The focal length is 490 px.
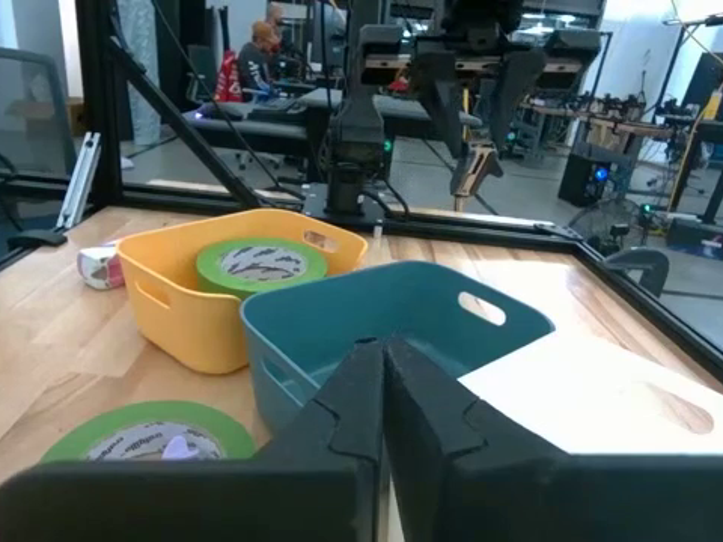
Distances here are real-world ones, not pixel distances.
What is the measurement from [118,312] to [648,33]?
5.503 meters

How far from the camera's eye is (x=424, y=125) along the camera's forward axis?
1156 mm

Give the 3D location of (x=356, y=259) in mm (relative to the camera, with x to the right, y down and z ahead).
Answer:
(-6, -11, 469)

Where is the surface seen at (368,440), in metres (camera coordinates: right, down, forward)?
(0.001, 0.021, 0.062)

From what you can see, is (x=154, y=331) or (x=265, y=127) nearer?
(x=154, y=331)

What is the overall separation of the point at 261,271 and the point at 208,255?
0.055m

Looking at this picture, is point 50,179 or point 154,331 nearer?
point 154,331

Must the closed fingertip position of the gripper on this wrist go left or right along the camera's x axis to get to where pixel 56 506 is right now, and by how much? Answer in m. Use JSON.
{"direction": "left", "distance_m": 0.027}

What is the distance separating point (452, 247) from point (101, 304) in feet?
1.570

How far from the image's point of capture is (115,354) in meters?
0.387

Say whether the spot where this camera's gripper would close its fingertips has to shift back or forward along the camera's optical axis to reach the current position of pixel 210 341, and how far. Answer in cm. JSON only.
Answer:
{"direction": "forward", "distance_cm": 24.4}

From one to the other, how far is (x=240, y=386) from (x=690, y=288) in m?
3.465

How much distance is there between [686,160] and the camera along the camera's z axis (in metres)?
3.663

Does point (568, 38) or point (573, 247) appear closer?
point (568, 38)

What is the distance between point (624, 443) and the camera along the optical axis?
25.4 centimetres

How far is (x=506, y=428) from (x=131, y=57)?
0.744 metres

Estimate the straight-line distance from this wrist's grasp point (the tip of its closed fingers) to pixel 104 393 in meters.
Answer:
0.309

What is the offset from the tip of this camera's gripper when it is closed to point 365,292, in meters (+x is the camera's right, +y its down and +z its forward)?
(-0.003, -0.001, 0.303)

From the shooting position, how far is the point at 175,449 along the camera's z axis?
27.1 cm

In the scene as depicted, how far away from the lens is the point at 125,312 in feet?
1.477

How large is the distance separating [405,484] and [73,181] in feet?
2.322

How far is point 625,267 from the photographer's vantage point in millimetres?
685

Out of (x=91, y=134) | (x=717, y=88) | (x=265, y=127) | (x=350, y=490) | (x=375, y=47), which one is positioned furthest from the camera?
(x=717, y=88)

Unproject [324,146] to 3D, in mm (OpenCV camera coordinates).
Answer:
(-56, -186, 725)

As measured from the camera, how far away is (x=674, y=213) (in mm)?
3752

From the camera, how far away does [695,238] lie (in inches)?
143.76

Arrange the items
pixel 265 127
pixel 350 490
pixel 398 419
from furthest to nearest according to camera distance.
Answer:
pixel 265 127 > pixel 398 419 > pixel 350 490
